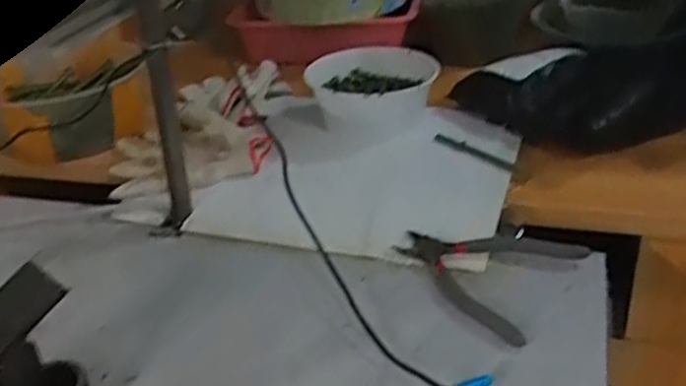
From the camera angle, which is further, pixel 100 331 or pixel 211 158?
pixel 211 158

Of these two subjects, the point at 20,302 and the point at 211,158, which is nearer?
the point at 20,302

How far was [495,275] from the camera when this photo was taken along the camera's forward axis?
66.5 cm

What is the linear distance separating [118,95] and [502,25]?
24.04 inches

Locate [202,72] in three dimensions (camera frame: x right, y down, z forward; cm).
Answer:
(-24.8, -21.3, 124.2)

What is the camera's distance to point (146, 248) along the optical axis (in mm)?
778

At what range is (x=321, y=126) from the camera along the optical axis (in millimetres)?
962

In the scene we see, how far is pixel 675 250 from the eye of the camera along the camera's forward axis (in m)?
0.736

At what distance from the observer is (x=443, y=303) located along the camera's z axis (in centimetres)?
63.6

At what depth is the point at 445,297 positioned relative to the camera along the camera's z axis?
63.8 cm

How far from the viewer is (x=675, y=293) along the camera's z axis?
0.792 meters

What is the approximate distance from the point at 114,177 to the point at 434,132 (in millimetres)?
401

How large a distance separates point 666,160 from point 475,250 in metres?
0.355

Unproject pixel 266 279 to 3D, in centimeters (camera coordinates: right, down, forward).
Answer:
(-7.5, 8.5, 69.3)

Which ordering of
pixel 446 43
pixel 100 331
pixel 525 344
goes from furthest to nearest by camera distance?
1. pixel 446 43
2. pixel 100 331
3. pixel 525 344

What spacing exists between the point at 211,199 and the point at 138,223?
3.54 inches

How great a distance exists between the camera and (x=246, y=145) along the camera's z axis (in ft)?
2.860

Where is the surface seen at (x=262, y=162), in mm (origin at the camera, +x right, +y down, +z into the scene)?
(-98, -37, 856)

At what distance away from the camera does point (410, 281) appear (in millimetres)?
665

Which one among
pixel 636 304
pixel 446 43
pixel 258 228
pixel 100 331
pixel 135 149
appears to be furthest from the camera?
pixel 446 43

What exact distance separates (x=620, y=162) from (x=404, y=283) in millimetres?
386

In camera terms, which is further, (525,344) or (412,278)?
(412,278)

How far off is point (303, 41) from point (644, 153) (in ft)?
1.962
